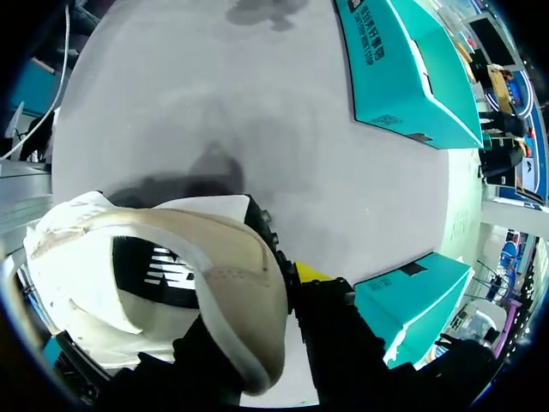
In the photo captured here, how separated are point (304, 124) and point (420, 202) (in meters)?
0.308

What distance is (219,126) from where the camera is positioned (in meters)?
0.219

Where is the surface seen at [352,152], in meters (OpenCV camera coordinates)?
(0.117, -0.071, 0.263)

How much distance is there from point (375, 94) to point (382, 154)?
11.1 centimetres

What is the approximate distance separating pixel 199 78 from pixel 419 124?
33.7cm

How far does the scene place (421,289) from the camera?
0.725ft

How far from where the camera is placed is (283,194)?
24.7cm

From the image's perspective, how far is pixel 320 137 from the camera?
0.819 ft

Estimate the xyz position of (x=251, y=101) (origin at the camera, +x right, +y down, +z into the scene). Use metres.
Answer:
(-0.037, -0.131, 0.224)

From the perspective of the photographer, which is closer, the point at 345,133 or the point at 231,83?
the point at 231,83

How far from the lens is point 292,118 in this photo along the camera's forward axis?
238 mm

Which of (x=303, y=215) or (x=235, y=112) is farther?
(x=303, y=215)

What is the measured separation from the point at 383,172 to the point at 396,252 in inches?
6.92

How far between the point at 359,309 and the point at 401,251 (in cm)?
15.3

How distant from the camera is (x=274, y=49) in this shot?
8.63 inches

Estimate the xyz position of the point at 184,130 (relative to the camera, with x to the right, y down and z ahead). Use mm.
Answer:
(-125, -89, 210)

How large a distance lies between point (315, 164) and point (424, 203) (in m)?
0.294

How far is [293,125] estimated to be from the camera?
24.0cm

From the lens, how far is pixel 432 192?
322 millimetres

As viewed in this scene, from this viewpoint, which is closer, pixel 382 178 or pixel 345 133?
pixel 345 133

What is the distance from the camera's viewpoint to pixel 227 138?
22.4 centimetres
